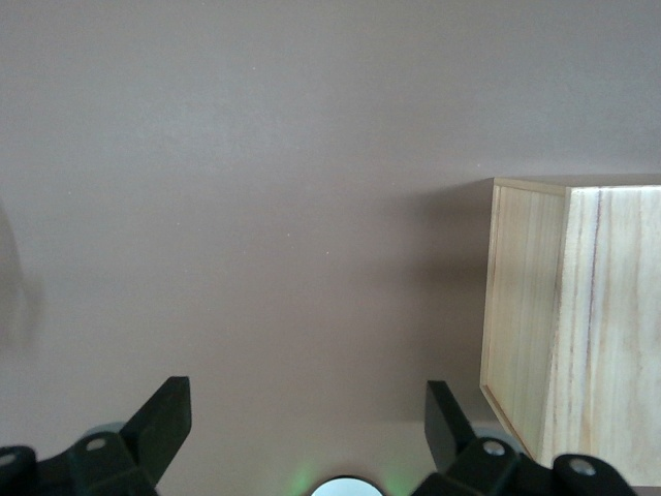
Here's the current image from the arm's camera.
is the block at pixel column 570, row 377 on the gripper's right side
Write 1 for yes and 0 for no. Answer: 1
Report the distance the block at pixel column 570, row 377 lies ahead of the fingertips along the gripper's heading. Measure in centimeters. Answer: about 25.6 centimeters
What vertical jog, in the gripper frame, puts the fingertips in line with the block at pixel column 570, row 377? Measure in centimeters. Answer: down: 9.5 centimeters
